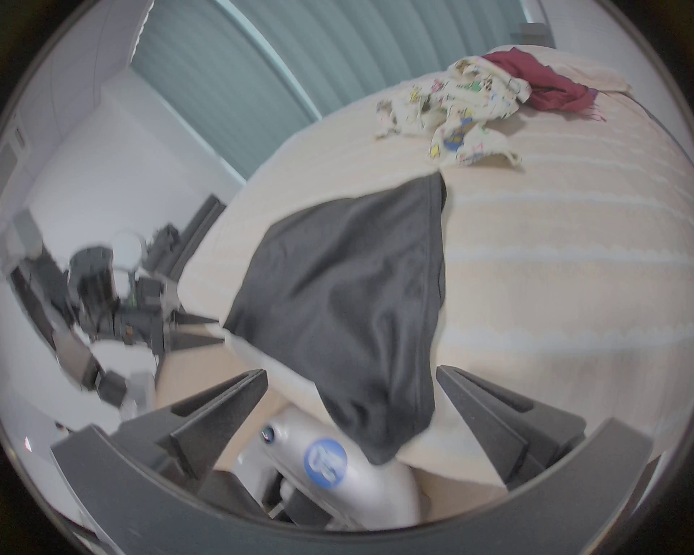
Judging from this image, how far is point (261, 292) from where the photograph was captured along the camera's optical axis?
26.9 cm

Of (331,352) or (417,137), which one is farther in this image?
(417,137)

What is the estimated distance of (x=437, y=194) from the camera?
0.186 meters

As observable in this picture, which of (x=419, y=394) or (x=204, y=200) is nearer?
(x=419, y=394)

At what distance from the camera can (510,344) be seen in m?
0.105

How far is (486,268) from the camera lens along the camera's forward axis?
0.140 meters

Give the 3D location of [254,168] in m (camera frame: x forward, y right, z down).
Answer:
(2.108, -1.213, -1.446)

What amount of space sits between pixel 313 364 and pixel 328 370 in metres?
0.020

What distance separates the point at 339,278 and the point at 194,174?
8.974 ft

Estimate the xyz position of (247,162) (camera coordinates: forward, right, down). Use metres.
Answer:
(2.028, -1.291, -1.507)

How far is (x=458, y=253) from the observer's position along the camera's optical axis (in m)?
0.161

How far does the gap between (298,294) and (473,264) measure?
7.59 inches

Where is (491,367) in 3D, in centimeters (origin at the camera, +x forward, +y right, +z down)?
(10.6, 10.4, 6.4)

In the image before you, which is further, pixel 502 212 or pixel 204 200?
pixel 204 200

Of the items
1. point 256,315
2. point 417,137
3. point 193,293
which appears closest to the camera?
point 256,315

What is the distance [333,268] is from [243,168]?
281.1 cm

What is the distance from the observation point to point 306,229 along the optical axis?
0.923 feet

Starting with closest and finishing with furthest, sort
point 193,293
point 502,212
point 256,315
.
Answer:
point 502,212, point 256,315, point 193,293

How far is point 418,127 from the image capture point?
279 mm

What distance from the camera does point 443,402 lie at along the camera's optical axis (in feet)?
0.367

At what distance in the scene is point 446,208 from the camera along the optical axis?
0.191m

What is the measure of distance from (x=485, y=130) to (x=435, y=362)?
1.000ft

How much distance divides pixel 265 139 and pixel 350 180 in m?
2.105
